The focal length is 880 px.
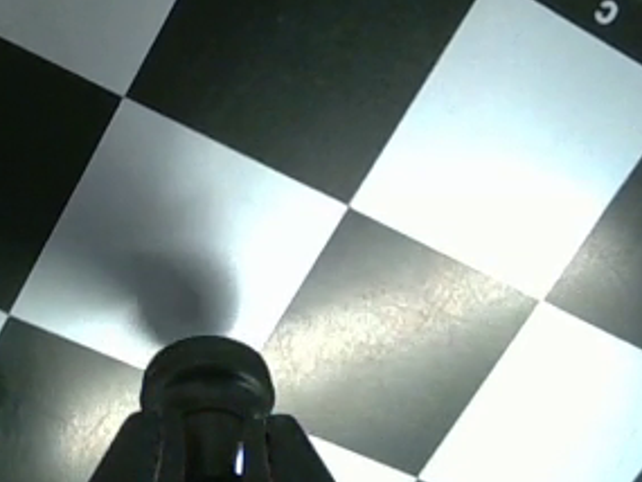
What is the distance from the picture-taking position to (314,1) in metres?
0.100

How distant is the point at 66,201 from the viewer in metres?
0.103

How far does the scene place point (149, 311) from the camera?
0.367 feet

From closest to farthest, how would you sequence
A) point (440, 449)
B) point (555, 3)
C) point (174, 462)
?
point (174, 462) < point (555, 3) < point (440, 449)

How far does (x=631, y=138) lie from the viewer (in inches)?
4.65

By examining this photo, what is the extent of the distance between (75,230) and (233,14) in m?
0.032

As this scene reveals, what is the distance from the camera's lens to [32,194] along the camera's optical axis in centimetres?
10.2

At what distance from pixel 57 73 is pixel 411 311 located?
2.20 inches

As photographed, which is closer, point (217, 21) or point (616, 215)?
point (217, 21)

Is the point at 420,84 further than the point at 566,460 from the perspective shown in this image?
No

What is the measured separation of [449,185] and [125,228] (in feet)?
0.135

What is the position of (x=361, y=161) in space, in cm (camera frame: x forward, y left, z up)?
(11.0, -0.5, 1.0)

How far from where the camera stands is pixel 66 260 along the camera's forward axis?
0.349 feet

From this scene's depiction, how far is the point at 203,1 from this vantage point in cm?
9.7

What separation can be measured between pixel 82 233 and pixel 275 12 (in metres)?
0.035

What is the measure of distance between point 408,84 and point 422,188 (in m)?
0.014

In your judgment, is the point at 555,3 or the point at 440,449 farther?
the point at 440,449

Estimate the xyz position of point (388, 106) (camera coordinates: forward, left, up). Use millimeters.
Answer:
(108, -8, 16)

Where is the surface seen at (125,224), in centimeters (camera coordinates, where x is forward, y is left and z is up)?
(10.6, 2.4, 0.2)

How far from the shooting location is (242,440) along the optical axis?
91mm

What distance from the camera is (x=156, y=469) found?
0.080 metres

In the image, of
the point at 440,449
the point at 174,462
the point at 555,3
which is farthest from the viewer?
the point at 440,449
